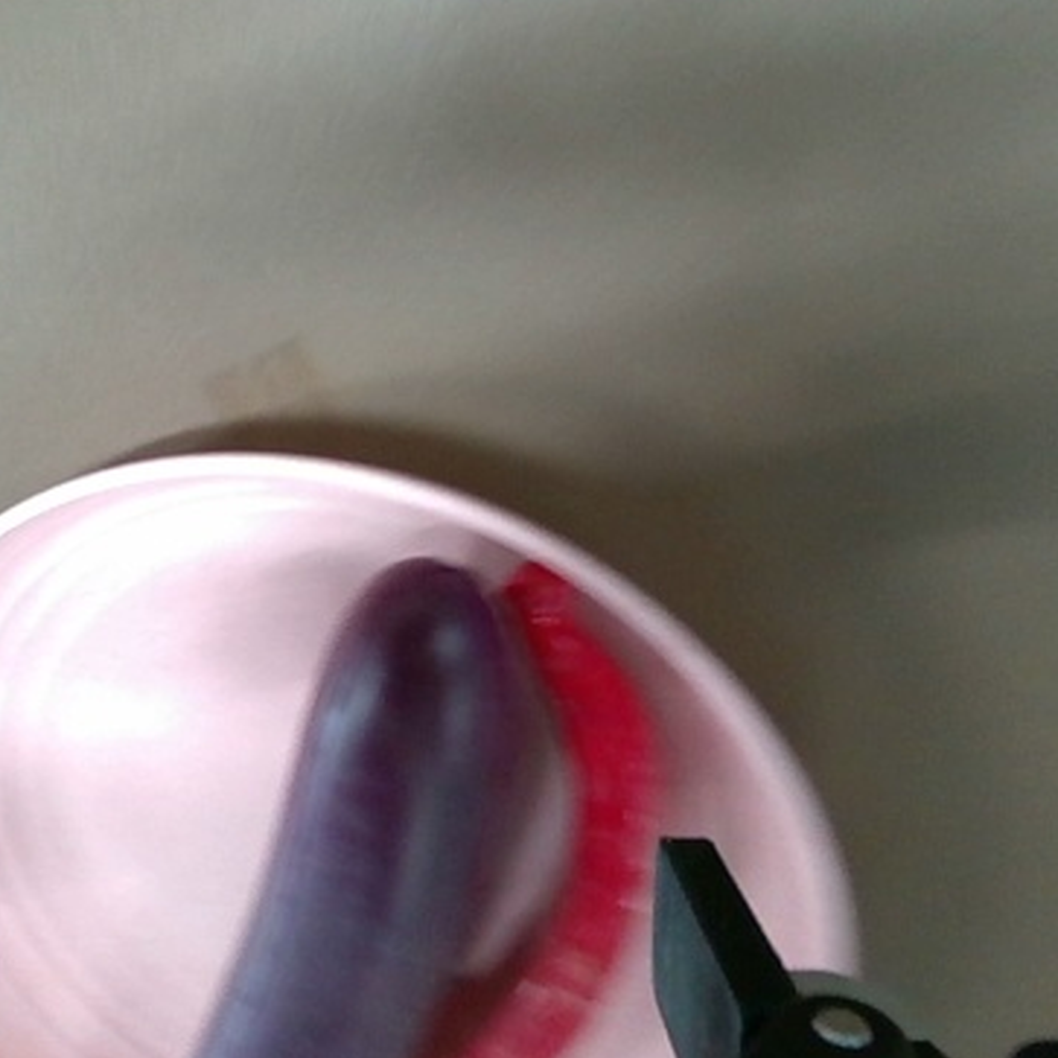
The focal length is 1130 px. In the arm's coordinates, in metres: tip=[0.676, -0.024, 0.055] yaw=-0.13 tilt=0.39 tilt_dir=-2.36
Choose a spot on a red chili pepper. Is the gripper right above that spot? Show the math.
Red chili pepper: at (520, 1018)
Going straight down, the gripper lands at: (361, 776)
Error right in the picture: about 0.025 m
Error up in the picture: about -0.066 m
Picture right, in the arm's axes = (cos(yaw), sin(yaw)) = (cos(-0.13), sin(-0.13)) = (0.992, -0.130)
Picture up, in the arm's axes = (-sin(yaw), cos(yaw)) = (0.130, 0.992)
Move = error right * picture right + error up * picture up = 0.025 * (0.992, -0.130) + (-0.066) * (0.130, 0.992) = (0.016, -0.069) m
Target = tip + move = (0.676, -0.024) + (0.016, -0.069) = (0.692, -0.093) m
Distance to move = sqrt(0.016^2 + (-0.069)^2) = 0.071 m
Lined up (within 0.02 m)? 0.071 >= 0.02, so no
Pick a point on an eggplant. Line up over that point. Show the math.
Eggplant: at (429, 727)
Going straight down, the gripper lands at: (361, 776)
Error right in the picture: about 0.010 m
Error up in the picture: about 0.007 m
Picture right, in the arm's axes = (cos(yaw), sin(yaw)) = (cos(-0.13), sin(-0.13)) = (0.992, -0.130)
Picture up, in the arm's axes = (-sin(yaw), cos(yaw)) = (0.130, 0.992)
Move = error right * picture right + error up * picture up = 0.010 * (0.992, -0.130) + 0.007 * (0.130, 0.992) = (0.011, 0.006) m
Target = tip + move = (0.676, -0.024) + (0.011, 0.006) = (0.687, -0.018) m
Distance to move = sqrt(0.011^2 + 0.006^2) = 0.013 m
Lined up already (within 0.02 m)? 0.013 < 0.02, so yes
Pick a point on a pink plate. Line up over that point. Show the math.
Pink plate: at (85, 698)
Going straight down, the gripper lands at: (361, 776)
Error right in the picture: about -0.070 m
Error up in the picture: about -0.019 m, ignoring height (the point only appears above the landing spot because of the viewpoint)
Picture right, in the arm's axes = (cos(yaw), sin(yaw)) = (cos(-0.13), sin(-0.13)) = (0.992, -0.130)
Picture up, in the arm's axes = (-sin(yaw), cos(yaw)) = (0.130, 0.992)
Move = error right * picture right + error up * picture up = -0.070 * (0.992, -0.130) + (-0.019) * (0.130, 0.992) = (-0.072, -0.010) m
Target = tip + move = (0.676, -0.024) + (-0.072, -0.010) = (0.604, -0.034) m
Distance to move = sqrt((-0.072)^2 + (-0.010)^2) = 0.073 m
Lined up already (within 0.02 m)? 0.073 >= 0.02, so no
